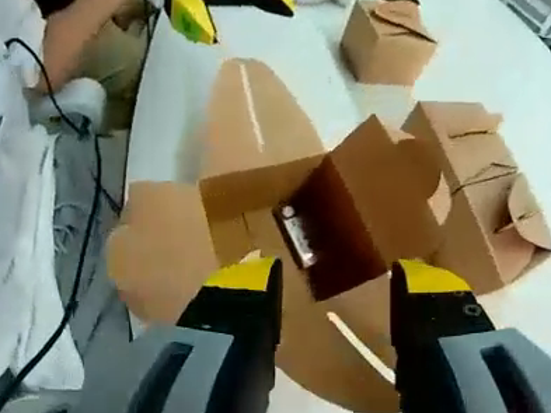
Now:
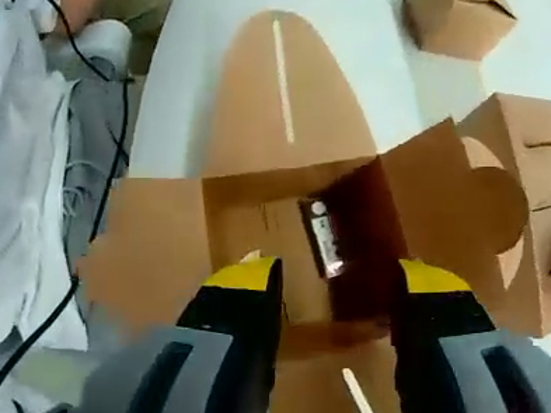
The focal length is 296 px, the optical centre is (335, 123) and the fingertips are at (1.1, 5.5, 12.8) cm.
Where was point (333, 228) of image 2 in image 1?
[303, 226]
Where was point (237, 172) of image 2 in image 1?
[229, 171]
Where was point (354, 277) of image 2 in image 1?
[326, 265]
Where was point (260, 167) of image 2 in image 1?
[244, 168]
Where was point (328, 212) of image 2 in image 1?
[297, 213]
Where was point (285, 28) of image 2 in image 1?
[249, 70]
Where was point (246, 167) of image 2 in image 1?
[233, 168]
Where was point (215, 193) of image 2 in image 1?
[206, 199]
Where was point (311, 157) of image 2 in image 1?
[279, 160]
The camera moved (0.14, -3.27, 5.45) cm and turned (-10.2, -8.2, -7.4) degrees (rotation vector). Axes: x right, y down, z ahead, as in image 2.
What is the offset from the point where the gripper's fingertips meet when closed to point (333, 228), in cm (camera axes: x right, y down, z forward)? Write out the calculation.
Match in image 1: (303, 226)
Lens distortion: small
Without the rotation = (303, 226) rotated by (10.2, 8.2, 7.4) degrees = (337, 167)
Disparity in y = 167 - 228 = -61 px
Pixels from centre = 167 - 123 = 44 px
Depth = (focal length * move down - pixels from centre * move ahead) / disparity = (296 * (-3.27) - 44 * 5.45) / (-61) = (-967.92 - 239.8) / (-61) = -1207.72 / (-61) = 19.8 cm
Right of the camera ≈ -0.2 cm
Down from the camera ≈ 7.4 cm
From the fingertips = (right, down, depth) - fingertips = (-0.2, 7.4, 19.8) - (1.1, 5.5, 12.8) = (-1.3, 1.9, 7.0) cm
Is that point where the fingertips would close? no
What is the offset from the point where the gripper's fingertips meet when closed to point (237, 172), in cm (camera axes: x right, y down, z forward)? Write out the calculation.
Match in image 1: (229, 171)
Lens distortion: small
Without the rotation = (229, 171) rotated by (10.2, 8.2, 7.4) degrees = (274, 106)
Disparity in y = 106 - 172 = -66 px
Pixels from centre = 106 - 123 = -17 px
Depth = (focal length * move down - pixels from centre * move ahead) / disparity = (296 * (-3.27) - (-17) * 5.45) / (-66) = (-967.92 - (-92.65)) / (-66) = -875.27 / (-66) = 13.3 cm
Right of the camera ≈ -4.6 cm
Down from the camera ≈ 2.3 cm
From the fingertips = (right, down, depth) - fingertips = (-4.6, 2.3, 13.3) - (1.1, 5.5, 12.8) = (-5.7, -3.2, 0.5) cm
Is that point where the fingertips would close? no
